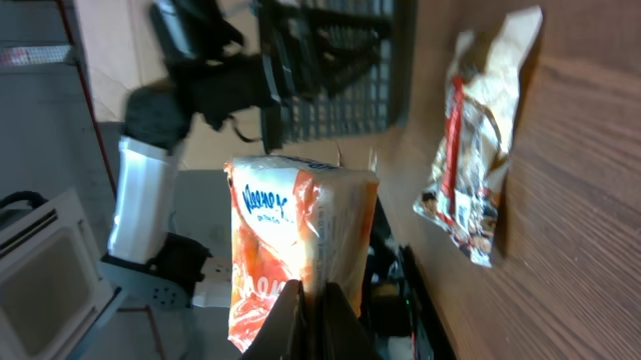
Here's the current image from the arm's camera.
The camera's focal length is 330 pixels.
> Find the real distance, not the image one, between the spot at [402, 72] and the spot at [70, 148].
Approx. 130.3 in
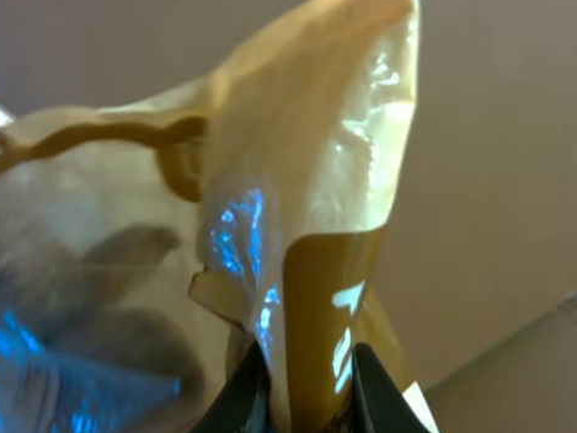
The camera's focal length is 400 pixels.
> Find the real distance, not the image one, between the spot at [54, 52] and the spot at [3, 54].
Approx. 0.9 in
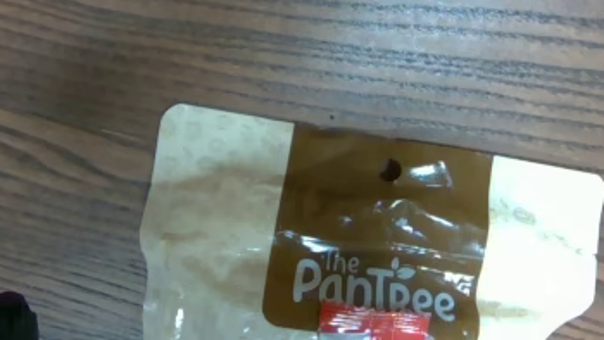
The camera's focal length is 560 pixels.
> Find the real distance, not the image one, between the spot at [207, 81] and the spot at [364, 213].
Approx. 2.7 in
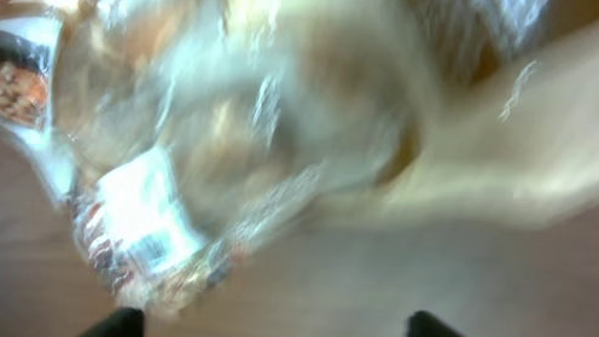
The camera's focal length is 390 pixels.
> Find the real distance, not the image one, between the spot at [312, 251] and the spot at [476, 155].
Approx. 3.0 in
